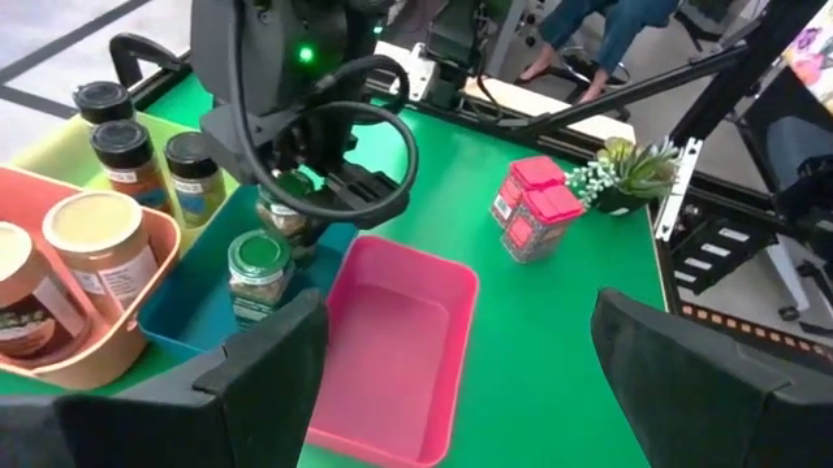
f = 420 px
end effector tip to the dark-lidded jar seen at <122, 147> distance	38.3 cm
tool tip to the teal tray seen at <186, 316> along axis	23.8 cm
the orange tray seen at <33, 193> axial distance ahead of gripper	26.2 cm
gripper line to the teal tray seen at <186, 316>, vertical (wrist cam)	down 14.2 cm
